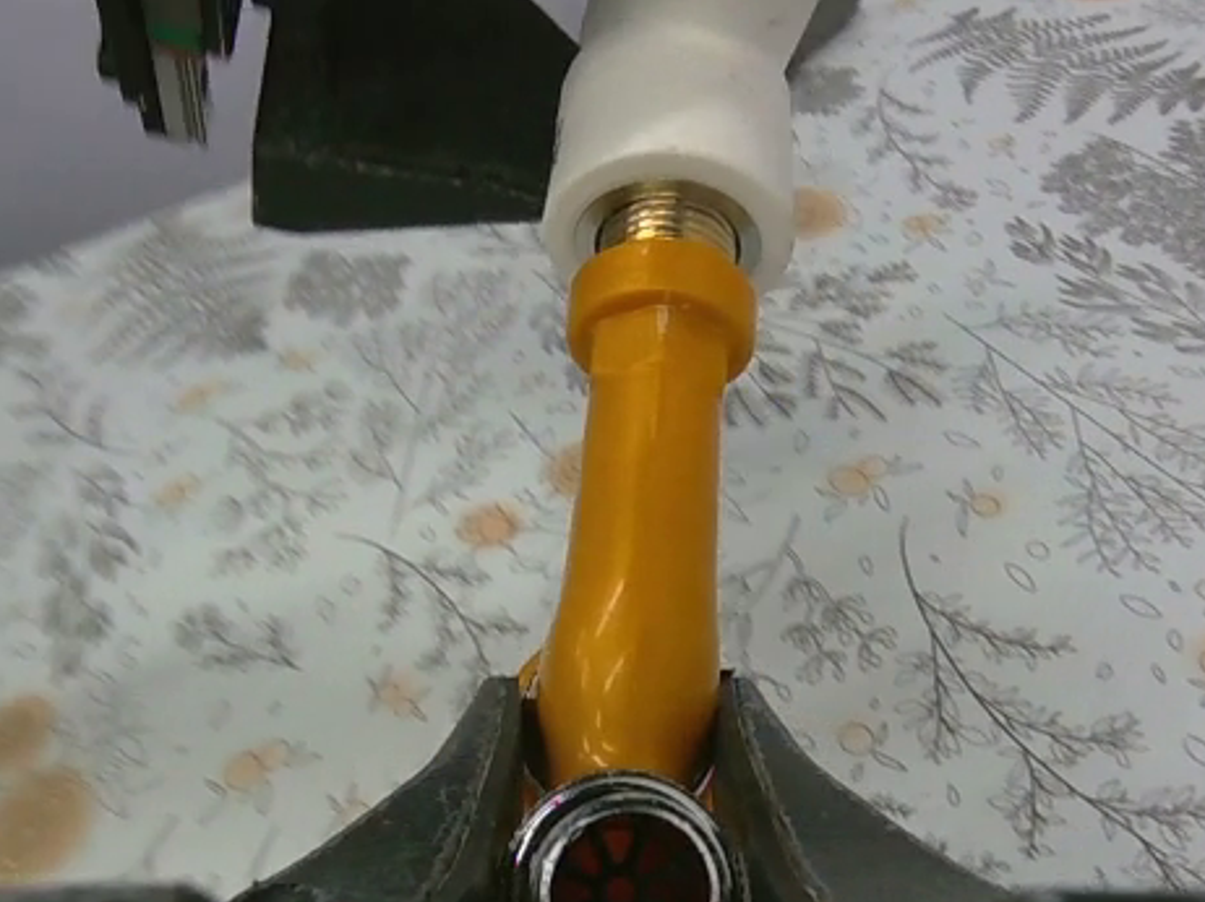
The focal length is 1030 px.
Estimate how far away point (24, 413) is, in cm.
43.5
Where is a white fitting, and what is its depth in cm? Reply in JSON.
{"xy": [676, 92], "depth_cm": 14.0}
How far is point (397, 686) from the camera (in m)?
0.303
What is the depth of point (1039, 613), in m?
0.279
